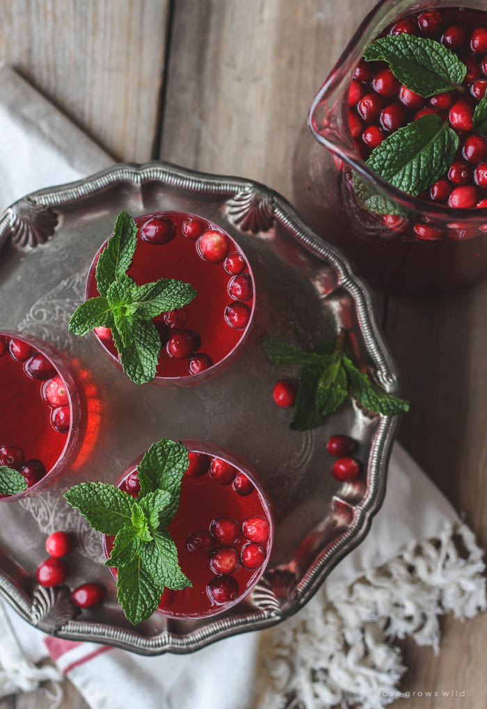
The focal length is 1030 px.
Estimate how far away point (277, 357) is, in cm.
53.1
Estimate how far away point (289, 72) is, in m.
0.598
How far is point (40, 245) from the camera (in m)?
0.549
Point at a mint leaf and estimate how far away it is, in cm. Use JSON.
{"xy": [419, 63], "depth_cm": 46.5}
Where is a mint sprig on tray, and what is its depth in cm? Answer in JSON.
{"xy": [140, 527], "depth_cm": 49.1}
